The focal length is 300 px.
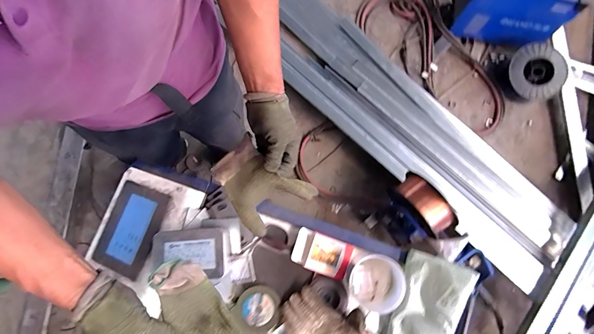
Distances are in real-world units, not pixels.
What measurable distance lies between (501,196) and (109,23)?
1.51 m

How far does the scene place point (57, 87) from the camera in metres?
0.30

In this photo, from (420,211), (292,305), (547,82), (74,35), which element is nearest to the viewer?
(74,35)

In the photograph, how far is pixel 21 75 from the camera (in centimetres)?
25.5

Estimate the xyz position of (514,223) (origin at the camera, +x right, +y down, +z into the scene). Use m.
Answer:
(0.925, 0.242, 1.295)

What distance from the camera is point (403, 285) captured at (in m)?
0.64

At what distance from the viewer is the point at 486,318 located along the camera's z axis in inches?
50.04

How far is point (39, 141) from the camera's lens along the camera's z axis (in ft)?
5.05

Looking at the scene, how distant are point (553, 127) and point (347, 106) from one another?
1.02 metres

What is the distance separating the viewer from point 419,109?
1451 mm

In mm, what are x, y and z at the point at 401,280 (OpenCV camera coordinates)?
(222, 240, 646)

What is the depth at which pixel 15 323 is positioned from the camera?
132.3cm

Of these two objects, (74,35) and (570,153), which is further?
(570,153)

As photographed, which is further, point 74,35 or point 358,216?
point 358,216

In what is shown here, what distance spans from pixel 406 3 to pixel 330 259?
149.4cm

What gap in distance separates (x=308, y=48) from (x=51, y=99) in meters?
1.37

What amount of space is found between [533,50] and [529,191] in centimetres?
65.6

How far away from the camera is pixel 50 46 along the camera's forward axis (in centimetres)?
24.6

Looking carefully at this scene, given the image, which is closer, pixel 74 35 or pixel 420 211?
pixel 74 35

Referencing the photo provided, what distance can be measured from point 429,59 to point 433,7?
11.37 inches

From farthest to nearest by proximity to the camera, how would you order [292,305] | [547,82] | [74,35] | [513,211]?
[547,82] → [513,211] → [292,305] → [74,35]

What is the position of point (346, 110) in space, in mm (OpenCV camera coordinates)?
(227, -264, 1412)

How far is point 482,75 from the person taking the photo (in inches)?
61.62
